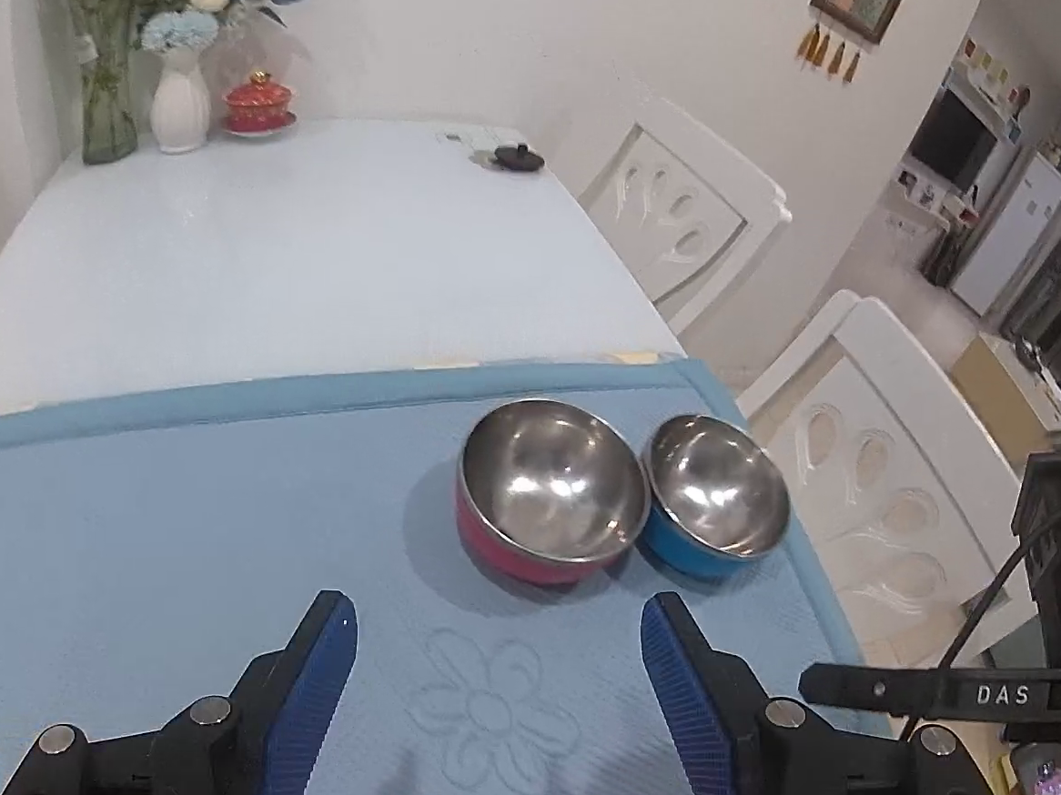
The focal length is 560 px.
[request] Relative to the small dark lid, is the red lidded cup on the left or the right in the image?
[A] left
[B] right
[reply] [A] left
[request] To get to the red steel bowl seen at (546, 492), must the red lidded cup move right or left in the picture?
[A] left
[B] right
[reply] [B] right
[request] In this image, would the blue steel bowl seen at (719, 497) be right or left of the small dark lid?
[A] left
[B] right
[reply] [B] right
[request] Which way in the image, up or down, should the robot move the blue steel bowl seen at (719, 497) to put it at the small dark lid?
[A] up
[B] down
[reply] [A] up
